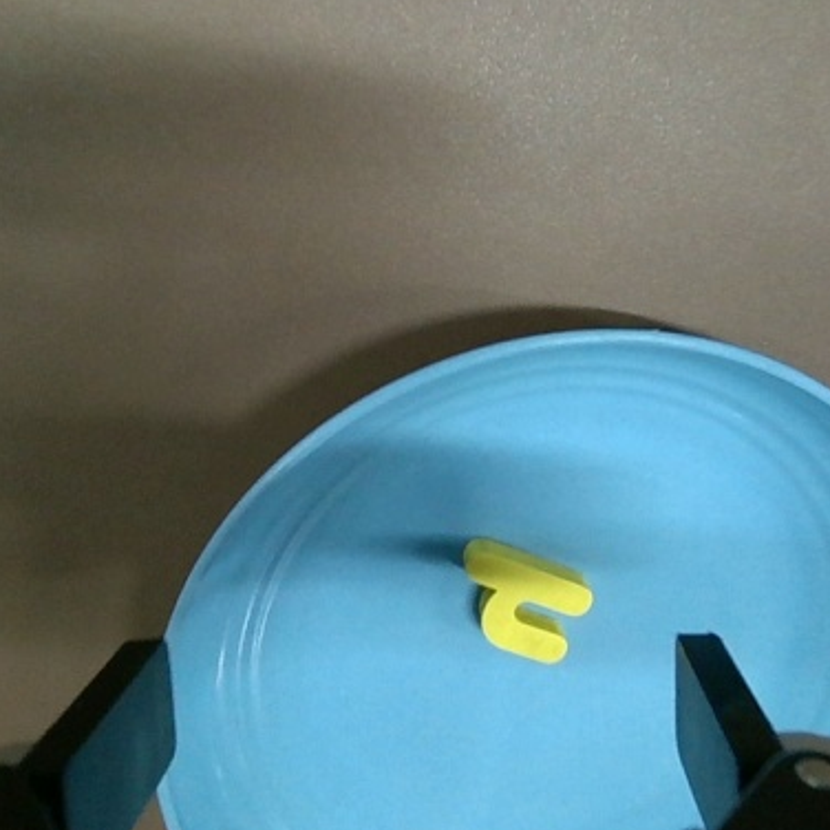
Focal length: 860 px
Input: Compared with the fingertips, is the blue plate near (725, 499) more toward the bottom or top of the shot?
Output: top
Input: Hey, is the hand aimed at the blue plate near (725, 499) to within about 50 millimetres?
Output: no
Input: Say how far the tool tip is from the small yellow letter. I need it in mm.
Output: 43
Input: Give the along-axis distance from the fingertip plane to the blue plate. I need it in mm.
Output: 50
